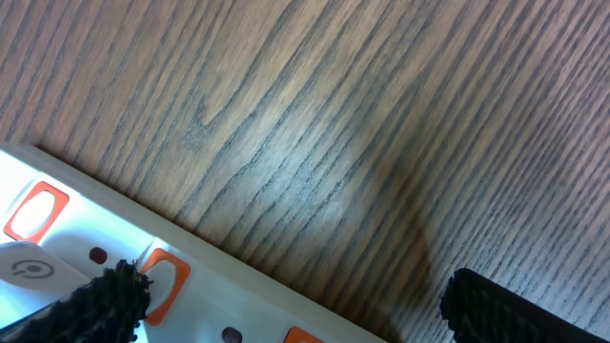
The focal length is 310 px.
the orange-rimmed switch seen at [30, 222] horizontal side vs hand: Left.
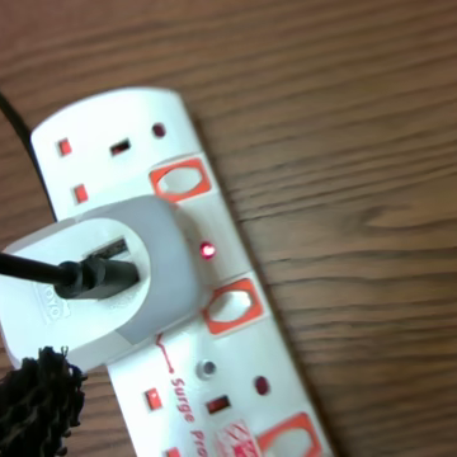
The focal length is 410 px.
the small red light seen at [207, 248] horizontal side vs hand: Left.
